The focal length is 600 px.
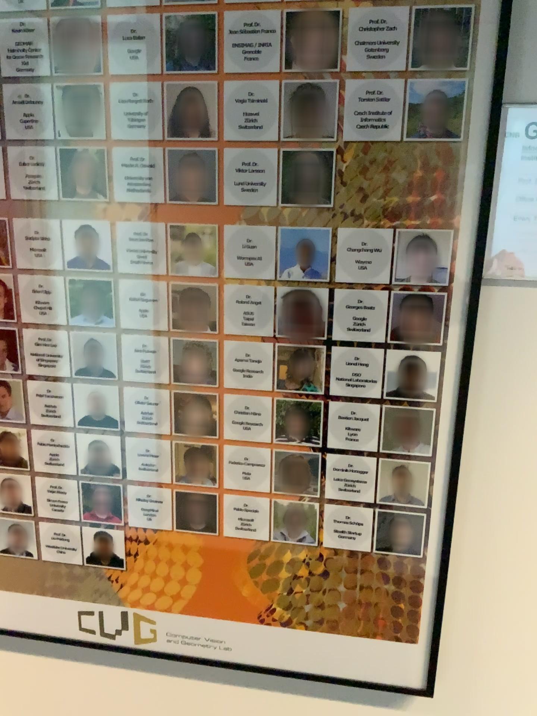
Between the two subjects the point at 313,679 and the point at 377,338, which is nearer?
the point at 377,338

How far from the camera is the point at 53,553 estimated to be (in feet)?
3.23

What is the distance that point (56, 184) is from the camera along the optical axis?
830 millimetres

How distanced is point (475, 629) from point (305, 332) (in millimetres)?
533

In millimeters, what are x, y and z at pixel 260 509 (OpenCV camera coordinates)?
(-11, 238, 898)

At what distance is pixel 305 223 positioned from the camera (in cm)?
79

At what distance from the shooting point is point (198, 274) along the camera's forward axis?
0.83 meters

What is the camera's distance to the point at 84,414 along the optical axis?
91cm

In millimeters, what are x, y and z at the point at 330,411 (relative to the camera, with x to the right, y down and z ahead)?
(88, 86, 841)

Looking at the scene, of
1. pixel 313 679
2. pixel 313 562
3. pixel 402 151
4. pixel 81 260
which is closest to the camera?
pixel 402 151

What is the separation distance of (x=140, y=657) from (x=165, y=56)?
953 millimetres

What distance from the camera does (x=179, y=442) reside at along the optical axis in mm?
896

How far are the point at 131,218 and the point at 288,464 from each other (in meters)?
0.41

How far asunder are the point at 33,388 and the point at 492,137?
734 mm

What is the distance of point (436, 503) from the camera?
33.5 inches

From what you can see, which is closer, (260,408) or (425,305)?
(425,305)

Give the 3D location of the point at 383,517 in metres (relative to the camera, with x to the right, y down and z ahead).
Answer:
(0.17, 0.24, 0.87)

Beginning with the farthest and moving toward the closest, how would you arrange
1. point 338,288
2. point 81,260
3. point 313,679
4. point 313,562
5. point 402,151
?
1. point 313,679
2. point 313,562
3. point 81,260
4. point 338,288
5. point 402,151

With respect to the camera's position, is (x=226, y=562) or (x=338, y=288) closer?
(x=338, y=288)

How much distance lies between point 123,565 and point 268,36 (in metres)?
0.80

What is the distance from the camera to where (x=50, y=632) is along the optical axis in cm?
102

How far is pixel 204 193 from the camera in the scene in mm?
797

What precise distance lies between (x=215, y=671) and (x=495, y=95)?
97 cm
